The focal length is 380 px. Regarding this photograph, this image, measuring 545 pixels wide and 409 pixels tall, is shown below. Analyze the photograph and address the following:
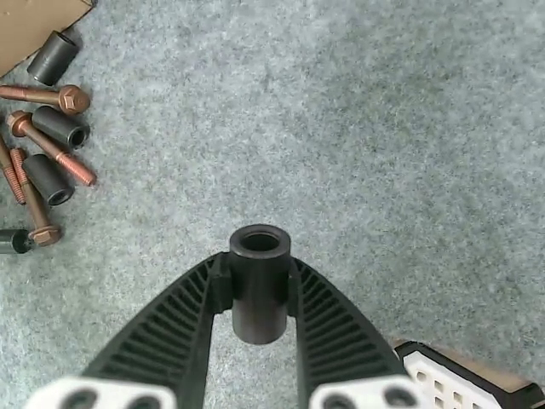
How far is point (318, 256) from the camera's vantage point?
0.239m

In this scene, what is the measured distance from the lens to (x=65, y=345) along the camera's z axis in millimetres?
280

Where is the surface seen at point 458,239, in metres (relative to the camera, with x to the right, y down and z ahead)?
(0.103, 0.020, 0.222)

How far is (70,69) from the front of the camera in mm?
276

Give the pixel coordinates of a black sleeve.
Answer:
(260, 281)

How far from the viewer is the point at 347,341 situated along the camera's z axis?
92 mm

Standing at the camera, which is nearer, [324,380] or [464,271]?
[324,380]

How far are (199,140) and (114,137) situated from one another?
6.4 cm

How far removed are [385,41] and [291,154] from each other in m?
0.087

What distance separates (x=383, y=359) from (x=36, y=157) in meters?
0.274

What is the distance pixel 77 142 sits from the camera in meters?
0.270

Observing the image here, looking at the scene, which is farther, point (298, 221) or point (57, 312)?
point (57, 312)

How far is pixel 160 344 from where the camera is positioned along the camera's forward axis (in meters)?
0.089

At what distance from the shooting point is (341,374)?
0.082 meters

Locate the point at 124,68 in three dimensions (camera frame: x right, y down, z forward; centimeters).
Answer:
(-10.8, -9.4, 26.7)

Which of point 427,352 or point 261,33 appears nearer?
point 427,352

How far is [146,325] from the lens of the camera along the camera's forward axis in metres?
0.095

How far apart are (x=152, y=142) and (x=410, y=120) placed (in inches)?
6.63
